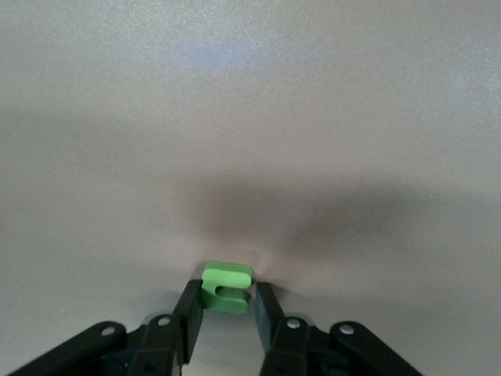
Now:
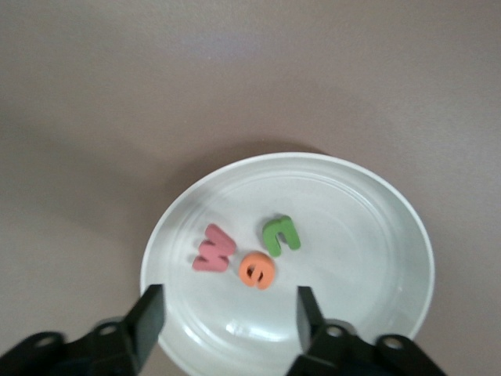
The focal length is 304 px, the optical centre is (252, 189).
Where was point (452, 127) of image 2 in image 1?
out of view
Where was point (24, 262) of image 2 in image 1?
[412, 286]
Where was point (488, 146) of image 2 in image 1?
out of view
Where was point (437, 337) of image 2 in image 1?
out of view
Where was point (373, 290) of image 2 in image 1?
out of view
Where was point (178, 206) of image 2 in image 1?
out of view
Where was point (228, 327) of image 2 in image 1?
out of view
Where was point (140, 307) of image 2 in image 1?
on the gripper
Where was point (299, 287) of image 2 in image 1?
on the gripper
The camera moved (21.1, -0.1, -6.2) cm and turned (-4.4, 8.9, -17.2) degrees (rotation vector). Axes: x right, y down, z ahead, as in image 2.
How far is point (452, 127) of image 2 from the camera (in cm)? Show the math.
Match in image 1: out of view, so can't triangulate
Estimated depth ≈ 19.9 cm
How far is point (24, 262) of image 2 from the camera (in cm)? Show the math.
Match in image 1: (412, 286)
Lens distortion: small
With the camera's turn undone = (412, 286) rotated by (4.4, -8.9, 17.2) degrees = (325, 289)
Parallax in x = 325 - 24 = 301 px
Pixels from centre = 325 - 252 = 73 px
Depth = (focal length * move right - pixels from centre * move ahead) / parallax = (304 * 21.1 - 73 * (-6.2)) / 301 = (6414.4 - (-452.6)) / 301 = 6867 / 301 = 22.8 cm
